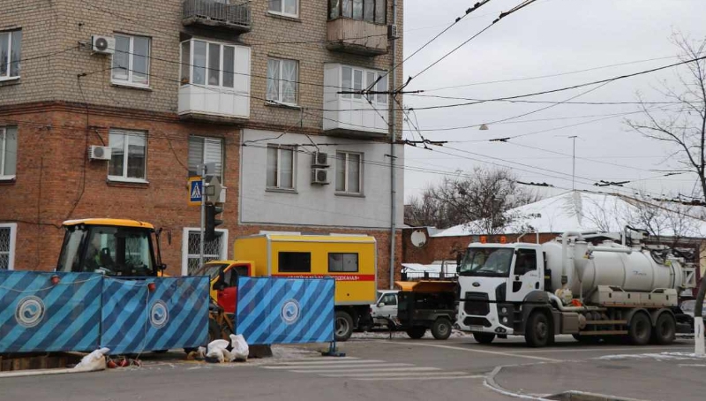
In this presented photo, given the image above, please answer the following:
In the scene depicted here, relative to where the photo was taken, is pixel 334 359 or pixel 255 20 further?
pixel 255 20

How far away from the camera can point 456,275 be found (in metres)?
28.2

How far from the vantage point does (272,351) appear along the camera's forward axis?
20797 millimetres

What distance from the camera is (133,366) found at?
17250 millimetres

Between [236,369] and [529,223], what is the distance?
43.1 metres

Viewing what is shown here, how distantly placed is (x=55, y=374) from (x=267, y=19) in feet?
67.7

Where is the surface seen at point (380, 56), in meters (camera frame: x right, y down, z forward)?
(1.09, -5.66, 37.00)

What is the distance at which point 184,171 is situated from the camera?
32219 mm

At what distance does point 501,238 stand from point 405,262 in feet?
126

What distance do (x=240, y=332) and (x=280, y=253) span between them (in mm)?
6170

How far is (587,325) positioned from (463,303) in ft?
12.0

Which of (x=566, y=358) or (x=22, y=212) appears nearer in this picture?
(x=566, y=358)

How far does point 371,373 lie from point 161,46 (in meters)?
18.0

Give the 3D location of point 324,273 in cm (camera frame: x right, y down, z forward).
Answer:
(-79, 201, 2598)

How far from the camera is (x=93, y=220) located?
19.5 m

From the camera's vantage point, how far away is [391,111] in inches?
1467

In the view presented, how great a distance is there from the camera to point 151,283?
725 inches

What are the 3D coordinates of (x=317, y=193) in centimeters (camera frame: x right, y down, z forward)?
(-133, -25, 3522)

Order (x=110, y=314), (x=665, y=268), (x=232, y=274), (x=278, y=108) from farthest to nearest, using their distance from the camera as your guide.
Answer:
1. (x=278, y=108)
2. (x=665, y=268)
3. (x=232, y=274)
4. (x=110, y=314)

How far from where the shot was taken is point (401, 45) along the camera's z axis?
124ft

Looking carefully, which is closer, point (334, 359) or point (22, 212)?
point (334, 359)

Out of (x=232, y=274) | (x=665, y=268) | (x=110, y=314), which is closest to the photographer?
(x=110, y=314)

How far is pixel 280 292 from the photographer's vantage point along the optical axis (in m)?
19.9
